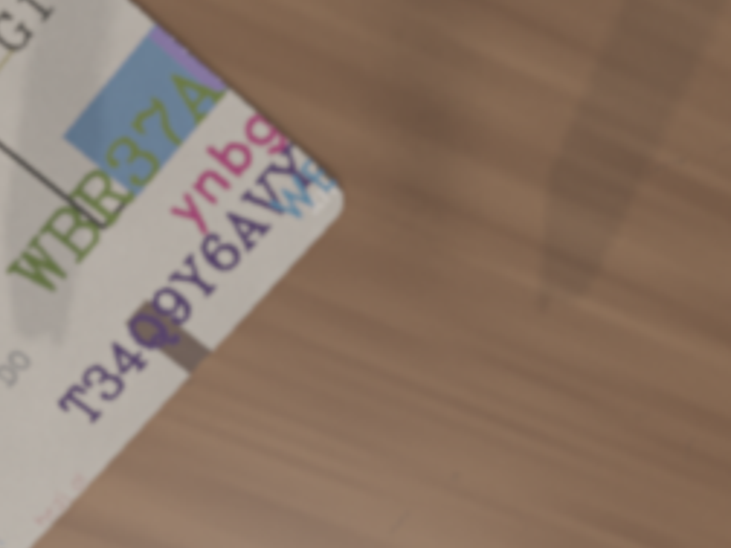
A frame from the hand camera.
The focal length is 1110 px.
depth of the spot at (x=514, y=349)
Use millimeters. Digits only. 155
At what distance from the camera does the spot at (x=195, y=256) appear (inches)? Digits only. 5.6
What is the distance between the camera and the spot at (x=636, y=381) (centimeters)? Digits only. 16.0
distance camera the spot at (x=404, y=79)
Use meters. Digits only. 0.141
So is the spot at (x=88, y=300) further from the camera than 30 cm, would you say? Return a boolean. False
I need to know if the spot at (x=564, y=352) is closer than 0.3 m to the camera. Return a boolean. True
